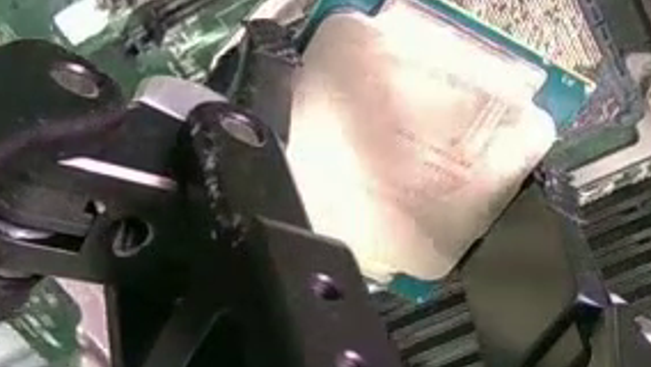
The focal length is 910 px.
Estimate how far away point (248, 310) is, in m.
0.084
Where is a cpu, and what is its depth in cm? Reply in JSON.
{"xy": [422, 111], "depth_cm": 14.0}
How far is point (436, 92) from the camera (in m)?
0.139
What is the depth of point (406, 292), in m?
0.163
